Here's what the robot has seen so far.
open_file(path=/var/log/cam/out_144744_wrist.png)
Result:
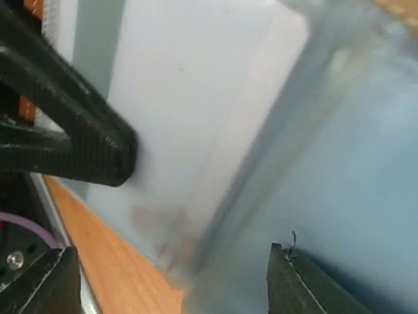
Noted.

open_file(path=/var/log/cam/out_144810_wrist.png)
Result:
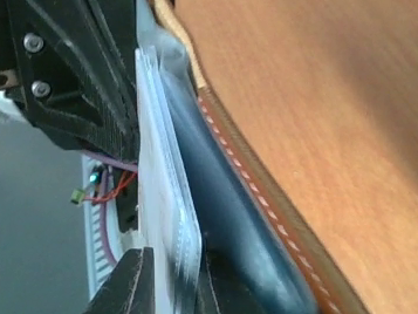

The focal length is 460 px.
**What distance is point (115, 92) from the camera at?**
approximately 0.140 meters

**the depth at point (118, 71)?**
approximately 0.144 meters

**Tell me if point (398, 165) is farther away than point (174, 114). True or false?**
true

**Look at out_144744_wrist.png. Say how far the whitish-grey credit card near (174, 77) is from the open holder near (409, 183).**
approximately 0.044 meters

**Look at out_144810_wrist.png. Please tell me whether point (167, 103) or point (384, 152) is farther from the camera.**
point (384, 152)

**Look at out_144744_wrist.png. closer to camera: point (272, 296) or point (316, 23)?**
point (316, 23)

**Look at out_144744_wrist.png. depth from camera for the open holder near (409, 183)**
approximately 0.076 meters

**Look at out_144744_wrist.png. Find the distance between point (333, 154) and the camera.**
approximately 0.082 meters

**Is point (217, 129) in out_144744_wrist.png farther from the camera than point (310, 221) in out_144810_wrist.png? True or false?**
false

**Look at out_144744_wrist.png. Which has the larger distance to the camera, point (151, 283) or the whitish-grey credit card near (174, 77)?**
point (151, 283)

